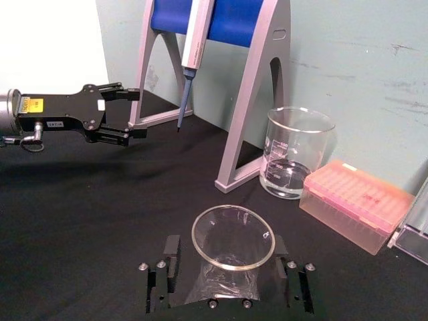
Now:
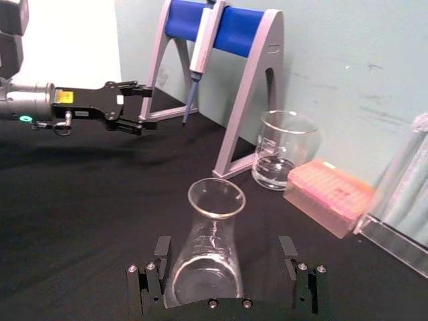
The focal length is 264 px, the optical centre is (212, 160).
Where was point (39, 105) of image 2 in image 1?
[1, 117]
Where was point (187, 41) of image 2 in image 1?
[177, 35]
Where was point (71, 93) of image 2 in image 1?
[40, 100]
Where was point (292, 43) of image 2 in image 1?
[298, 28]
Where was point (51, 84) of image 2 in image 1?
[15, 91]
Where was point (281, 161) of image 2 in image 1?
[292, 165]
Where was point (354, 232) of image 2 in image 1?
[389, 246]
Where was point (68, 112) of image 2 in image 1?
[38, 124]
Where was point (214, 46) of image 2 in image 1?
[208, 37]
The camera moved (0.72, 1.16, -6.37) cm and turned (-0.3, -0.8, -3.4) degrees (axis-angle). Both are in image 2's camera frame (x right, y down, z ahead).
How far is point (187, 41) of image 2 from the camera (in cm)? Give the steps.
Same point in image 1: (177, 35)
Lens distortion: small
Corrected for the turn = (177, 35) rotated by (0.3, 0.8, 3.4) degrees = (188, 32)
Shift in y = 32 - 41 = -9 px, too small to triangulate
Estimated depth ~ 63.4 cm
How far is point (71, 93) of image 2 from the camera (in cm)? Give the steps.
Same point in image 1: (40, 100)
Lens distortion: small
Corrected for the turn = (40, 100) rotated by (0.3, 0.8, 3.4) degrees = (49, 89)
Shift in x = 49 - 71 = -22 px
Pixels from centre = 49 - 212 = -163 px
Depth = (focal length * move right - pixels from centre * move ahead) / shift = (264 * 0.72 - (-163) * (-6.37)) / (-22) = (190.08 - 1038.31) / (-22) = -848.23 / (-22) = 38.6 cm
